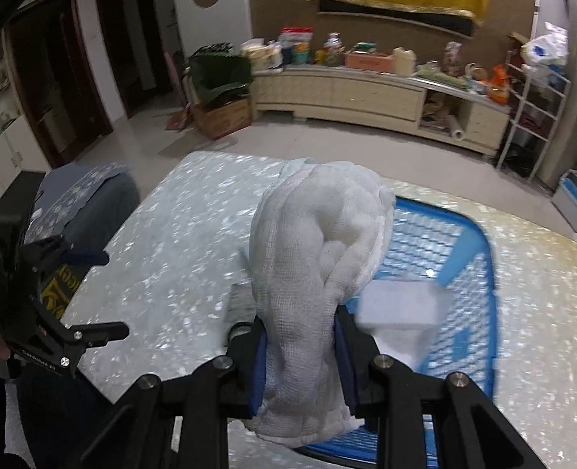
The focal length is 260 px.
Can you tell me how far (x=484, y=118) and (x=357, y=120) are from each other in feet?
2.67

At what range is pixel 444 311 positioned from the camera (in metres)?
0.23

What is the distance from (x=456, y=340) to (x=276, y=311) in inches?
8.96

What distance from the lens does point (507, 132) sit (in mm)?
1054

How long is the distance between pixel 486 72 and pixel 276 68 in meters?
1.32

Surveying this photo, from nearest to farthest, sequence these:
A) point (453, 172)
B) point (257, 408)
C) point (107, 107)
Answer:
point (257, 408) → point (453, 172) → point (107, 107)

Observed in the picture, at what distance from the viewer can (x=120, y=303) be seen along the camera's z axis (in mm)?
343

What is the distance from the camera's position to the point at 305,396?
0.299 feet

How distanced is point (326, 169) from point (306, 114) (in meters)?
1.59

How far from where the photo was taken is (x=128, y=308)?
0.34m

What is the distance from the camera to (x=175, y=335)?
1.005 feet

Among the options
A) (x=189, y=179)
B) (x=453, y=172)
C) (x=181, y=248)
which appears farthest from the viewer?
(x=453, y=172)

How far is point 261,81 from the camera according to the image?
1.42 metres

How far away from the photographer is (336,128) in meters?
1.50

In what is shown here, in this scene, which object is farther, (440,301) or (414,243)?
(414,243)

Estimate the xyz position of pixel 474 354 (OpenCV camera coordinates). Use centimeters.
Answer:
(16.8, 10.8, 16.8)

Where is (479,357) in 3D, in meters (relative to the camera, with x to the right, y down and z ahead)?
(0.165, 0.106, 0.157)

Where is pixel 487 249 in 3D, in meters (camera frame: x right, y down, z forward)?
(0.203, 0.012, 0.203)

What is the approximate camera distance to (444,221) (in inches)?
9.59

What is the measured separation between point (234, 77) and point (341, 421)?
1526 millimetres

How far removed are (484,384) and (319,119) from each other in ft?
5.66

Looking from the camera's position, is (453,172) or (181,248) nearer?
(181,248)

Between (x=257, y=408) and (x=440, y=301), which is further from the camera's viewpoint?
(x=440, y=301)
